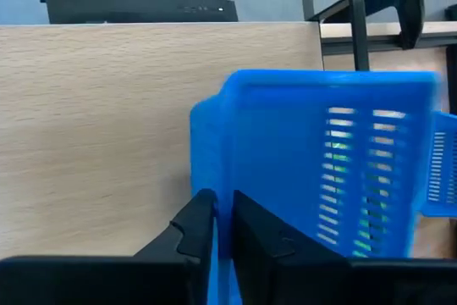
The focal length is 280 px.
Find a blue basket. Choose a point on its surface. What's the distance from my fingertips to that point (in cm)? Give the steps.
Where the fingertips would meet: at (224, 203), depth ~ 11.0 cm
Blue basket: at (446, 204), depth ~ 44.1 cm
Ahead = object depth - fingertip depth = 44.1 - 11.0 = 33.1 cm
Right of the fingertips ~ 39.3 cm
Down from the fingertips ~ 6.1 cm
Straight-line distance = sqrt(ahead**2 + right**2 + down**2) = sqrt(33.1**2 + 39.3**2 + 6.1**2) = 51.7 cm
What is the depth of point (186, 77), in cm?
15.9
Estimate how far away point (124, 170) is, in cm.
15.0
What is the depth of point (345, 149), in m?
0.151
